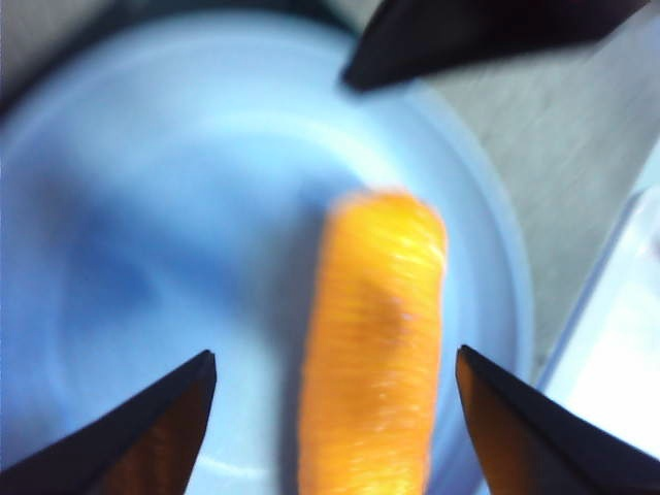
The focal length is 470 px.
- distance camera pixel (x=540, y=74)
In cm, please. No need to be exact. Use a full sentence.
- Along the camera's viewing axis, pixel (x=540, y=74) is 39 centimeters out.
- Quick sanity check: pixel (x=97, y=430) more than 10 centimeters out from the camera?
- Nope.
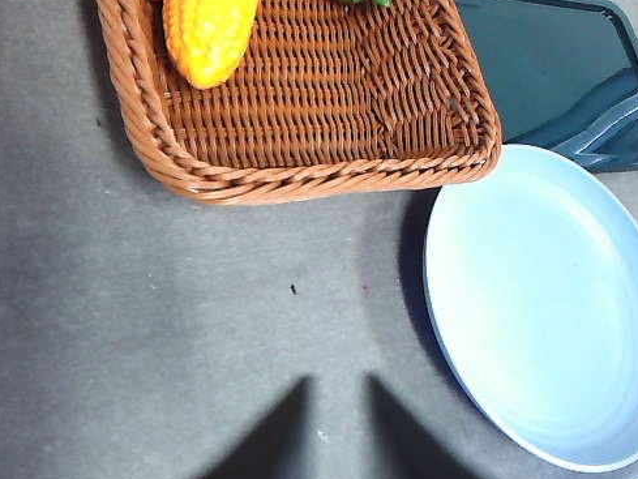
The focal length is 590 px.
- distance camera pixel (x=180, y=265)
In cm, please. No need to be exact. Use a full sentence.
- Along the camera's viewing axis, pixel (x=180, y=265) is 29 centimeters out.
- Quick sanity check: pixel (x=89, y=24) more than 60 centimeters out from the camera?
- Nope.
